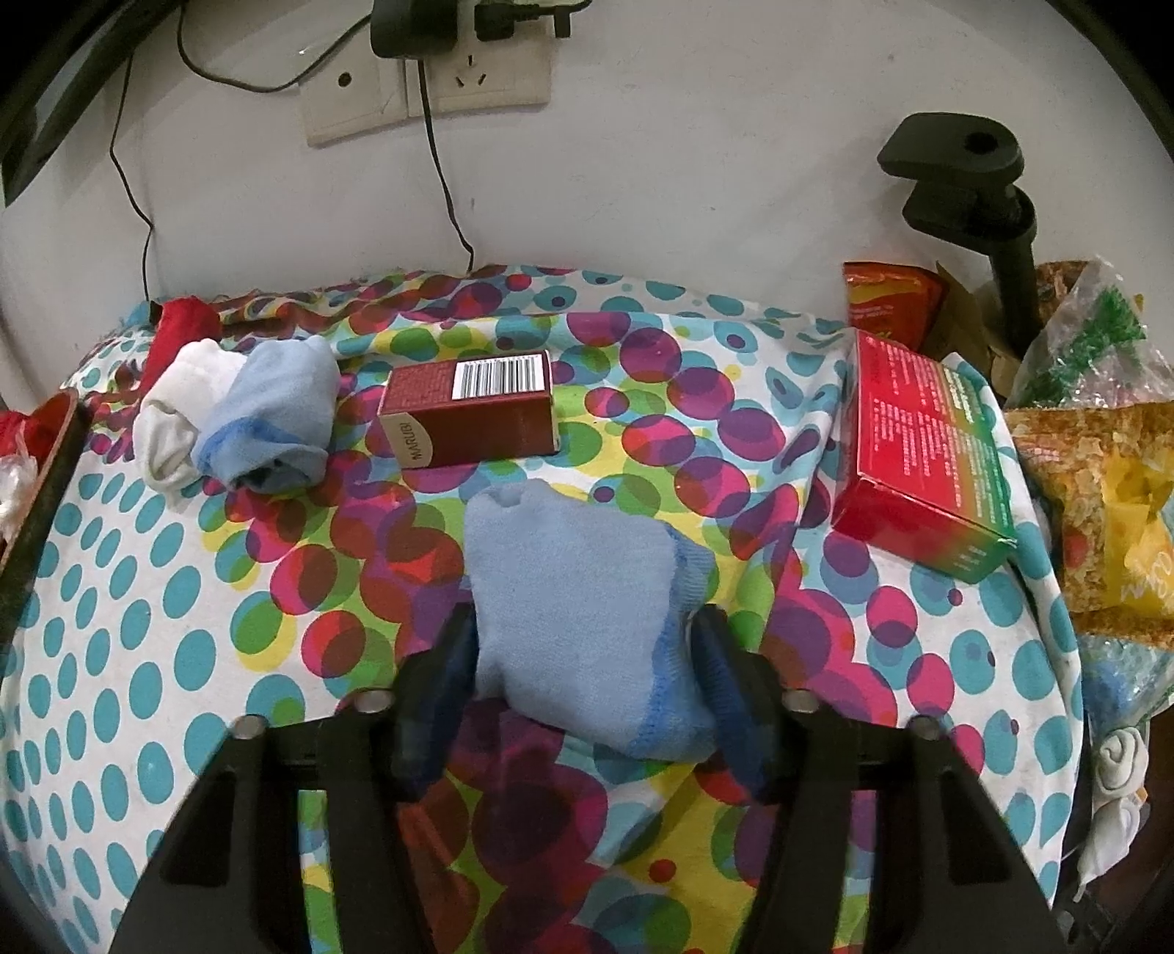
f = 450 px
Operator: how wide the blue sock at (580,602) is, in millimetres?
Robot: approximately 50 millimetres
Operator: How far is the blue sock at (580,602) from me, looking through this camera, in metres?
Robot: approximately 0.099 metres
